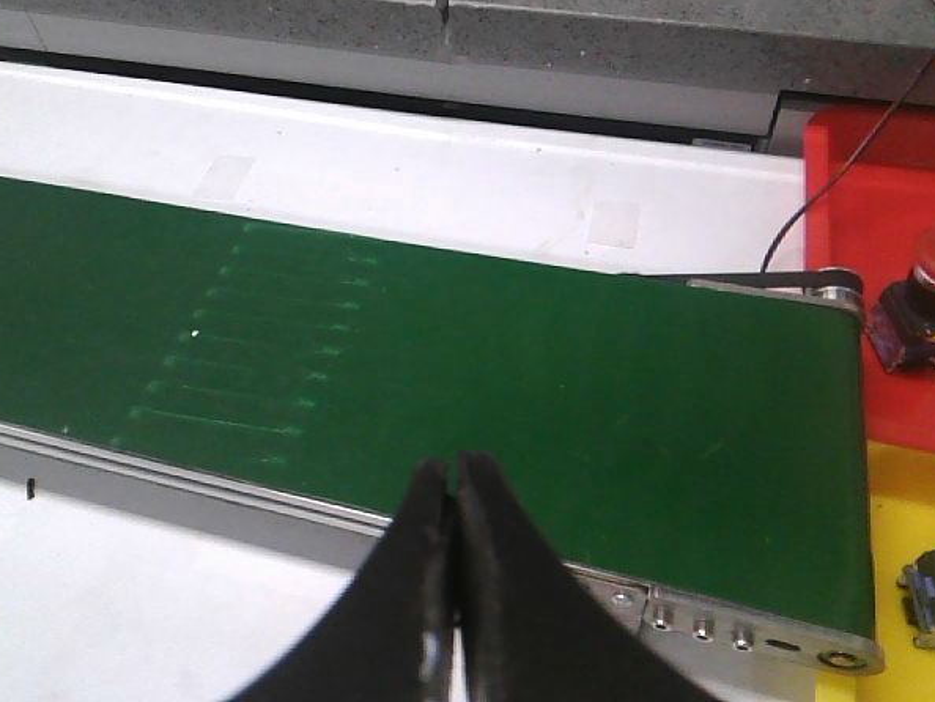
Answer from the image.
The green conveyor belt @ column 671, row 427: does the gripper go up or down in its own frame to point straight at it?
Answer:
Down
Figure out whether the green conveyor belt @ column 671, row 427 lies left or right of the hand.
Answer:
Right
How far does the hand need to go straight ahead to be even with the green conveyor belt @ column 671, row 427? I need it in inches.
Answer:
7.5 inches
